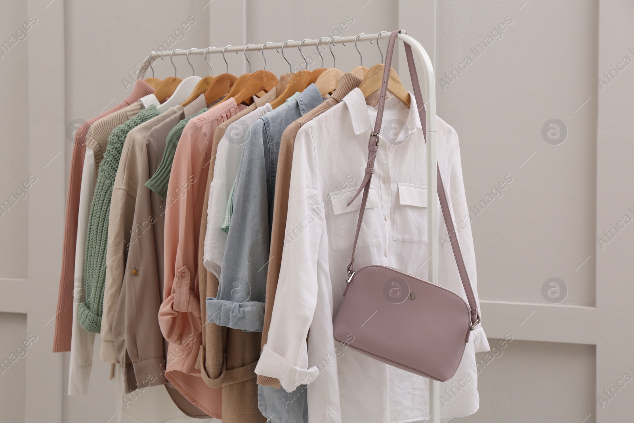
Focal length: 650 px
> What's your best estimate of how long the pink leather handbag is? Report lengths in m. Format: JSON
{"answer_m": 0.578}
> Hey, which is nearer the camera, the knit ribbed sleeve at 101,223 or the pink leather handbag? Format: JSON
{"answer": "pink leather handbag"}
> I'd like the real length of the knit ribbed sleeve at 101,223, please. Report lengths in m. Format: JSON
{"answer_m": 0.474}
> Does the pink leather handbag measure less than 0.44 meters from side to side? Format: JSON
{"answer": true}
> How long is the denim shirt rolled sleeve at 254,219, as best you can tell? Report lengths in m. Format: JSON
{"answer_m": 0.468}
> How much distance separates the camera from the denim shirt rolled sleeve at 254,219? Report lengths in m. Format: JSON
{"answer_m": 1.178}
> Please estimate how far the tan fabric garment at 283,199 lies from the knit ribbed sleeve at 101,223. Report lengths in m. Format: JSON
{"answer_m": 0.449}
